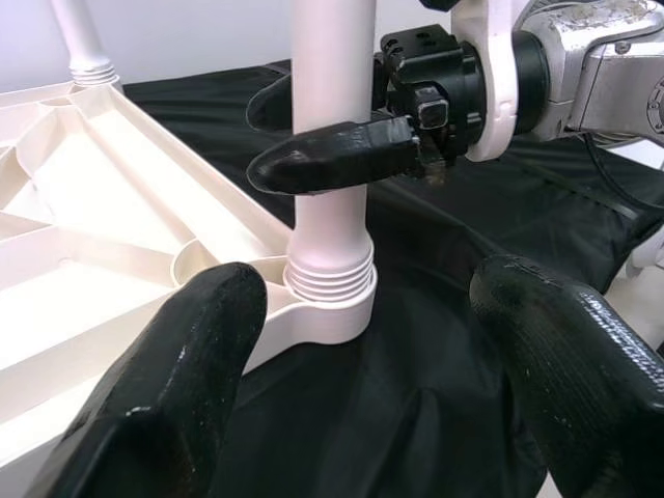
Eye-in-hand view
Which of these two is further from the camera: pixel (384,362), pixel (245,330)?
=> pixel (384,362)
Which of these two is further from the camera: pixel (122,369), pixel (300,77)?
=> pixel (300,77)
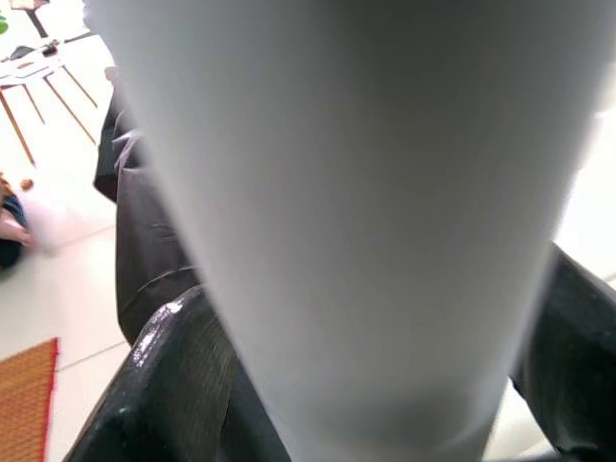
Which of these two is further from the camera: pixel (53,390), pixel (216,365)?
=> pixel (53,390)
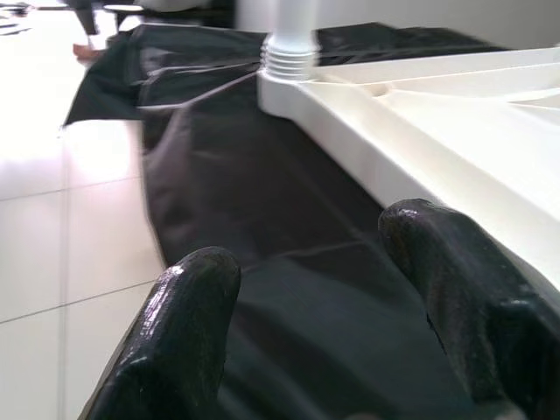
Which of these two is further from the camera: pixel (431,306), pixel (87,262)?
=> pixel (87,262)
